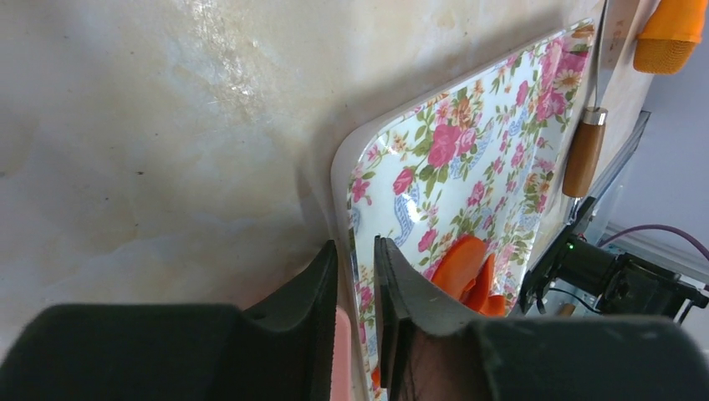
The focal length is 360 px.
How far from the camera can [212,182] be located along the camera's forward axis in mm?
105

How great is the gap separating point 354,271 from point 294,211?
1.43 inches

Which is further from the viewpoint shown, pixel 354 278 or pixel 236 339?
pixel 354 278

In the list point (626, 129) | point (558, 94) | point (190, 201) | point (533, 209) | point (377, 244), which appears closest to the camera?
point (190, 201)

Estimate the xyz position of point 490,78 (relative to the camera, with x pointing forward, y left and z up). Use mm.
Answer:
(187, -68, 64)

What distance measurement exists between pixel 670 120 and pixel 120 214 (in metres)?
0.775

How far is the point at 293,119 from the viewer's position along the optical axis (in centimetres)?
11.6

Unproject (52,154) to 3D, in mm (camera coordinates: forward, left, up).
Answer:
(77, 66, 10)

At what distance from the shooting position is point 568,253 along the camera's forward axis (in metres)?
0.490

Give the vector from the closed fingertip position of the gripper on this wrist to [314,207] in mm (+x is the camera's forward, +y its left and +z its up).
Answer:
(-11, 17, 17)

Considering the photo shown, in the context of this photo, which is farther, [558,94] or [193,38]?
[558,94]

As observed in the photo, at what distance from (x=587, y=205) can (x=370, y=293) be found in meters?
0.472

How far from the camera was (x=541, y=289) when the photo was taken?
19.17 inches

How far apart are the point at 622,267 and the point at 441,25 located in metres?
0.447

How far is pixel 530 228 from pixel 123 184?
32.7 centimetres

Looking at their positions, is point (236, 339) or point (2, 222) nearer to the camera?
point (236, 339)

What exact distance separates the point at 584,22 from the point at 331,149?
188mm

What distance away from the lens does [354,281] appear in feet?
0.498

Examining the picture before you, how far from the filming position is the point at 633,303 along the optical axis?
16.62 inches

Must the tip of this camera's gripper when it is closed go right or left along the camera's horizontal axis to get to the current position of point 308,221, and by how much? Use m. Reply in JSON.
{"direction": "left", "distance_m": 0.020}

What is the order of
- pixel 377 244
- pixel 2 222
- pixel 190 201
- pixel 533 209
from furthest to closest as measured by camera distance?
1. pixel 533 209
2. pixel 377 244
3. pixel 190 201
4. pixel 2 222

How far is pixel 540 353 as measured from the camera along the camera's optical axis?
3.2 cm

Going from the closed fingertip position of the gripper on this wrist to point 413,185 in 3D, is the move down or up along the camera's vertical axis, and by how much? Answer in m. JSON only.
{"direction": "up", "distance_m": 0.027}

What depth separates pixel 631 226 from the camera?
0.766 meters

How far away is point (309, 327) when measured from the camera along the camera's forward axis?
73mm

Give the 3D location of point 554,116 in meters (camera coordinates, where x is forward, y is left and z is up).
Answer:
(0.267, -0.144, 0.063)

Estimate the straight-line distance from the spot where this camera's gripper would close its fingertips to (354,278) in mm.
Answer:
13
